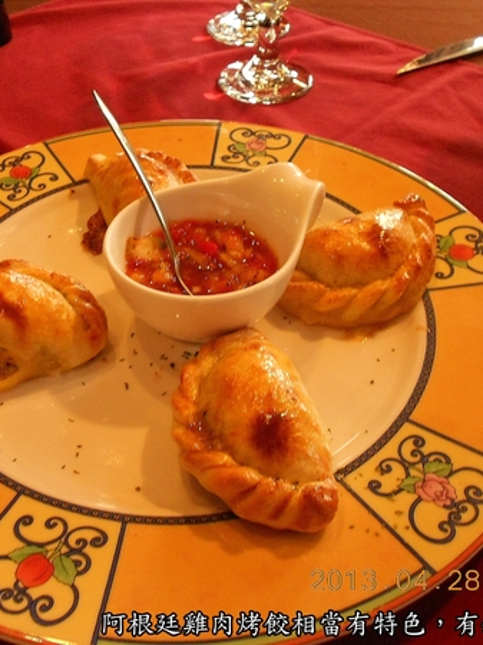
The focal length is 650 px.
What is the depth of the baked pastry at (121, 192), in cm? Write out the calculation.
Edges: (82, 243), (185, 164)
Actual size ≈ 6.5 cm
Apparent size = √((185 - 82)² + (243 - 164)²) = 130 px
Distance from the camera = focal length × actual size / apparent size = 650 × 6.5 / 130 = 32.5 cm
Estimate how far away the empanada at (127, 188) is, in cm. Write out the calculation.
Edges: (82, 243), (186, 165)
Actual size ≈ 6.5 cm
Apparent size = √((186 - 82)² + (243 - 165)²) = 130 px
Distance from the camera = focal length × actual size / apparent size = 650 × 6.5 / 130 = 32.5 cm
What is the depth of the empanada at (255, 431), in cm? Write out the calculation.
Edges: (221, 335), (316, 532)
Actual size ≈ 7.6 cm
Apparent size = √((316 - 221)² + (532 - 335)²) = 219 px
Distance from the camera = focal length × actual size / apparent size = 650 × 7.6 / 219 = 22.6 cm
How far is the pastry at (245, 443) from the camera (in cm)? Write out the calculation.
Edges: (221, 335), (316, 532)
Actual size ≈ 7.6 cm
Apparent size = √((316 - 221)² + (532 - 335)²) = 219 px
Distance from the camera = focal length × actual size / apparent size = 650 × 7.6 / 219 = 22.6 cm
